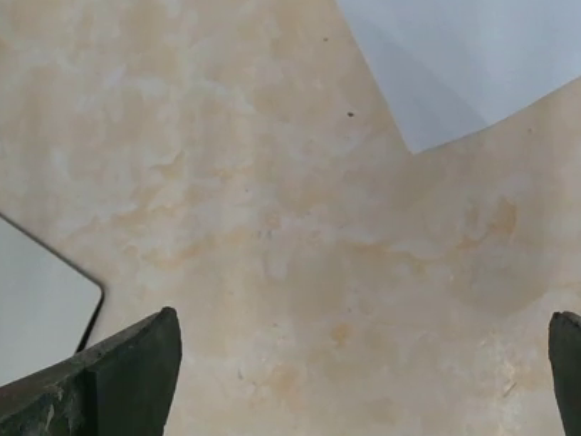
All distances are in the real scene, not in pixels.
**So how far is the spot at x=362, y=215 from the spot at x=4, y=251?**
About 11.0 in

**Please verify whether the lens is less than 5.6 in from the spot at x=332, y=401. Write 1 for yes and 0 for no.**
0

**I need to know if the spot at x=516, y=302 is closer than 6 in to the camera. Write 1 for yes and 0 for no.**
0

**please estimate depth for the spot at x=543, y=252**
About 11.7 in

**In terms of depth, which comes first from the camera: the spot at x=362, y=215 or the spot at x=4, y=251?**
The spot at x=362, y=215

**what depth is the spot at x=510, y=151 at**
About 12.1 in

**How much distance separates the camera from the spot at x=439, y=43?**
About 13.0 in

**Tell me how far it is between the spot at x=510, y=151 and the spot at x=439, y=43.**
About 2.8 in

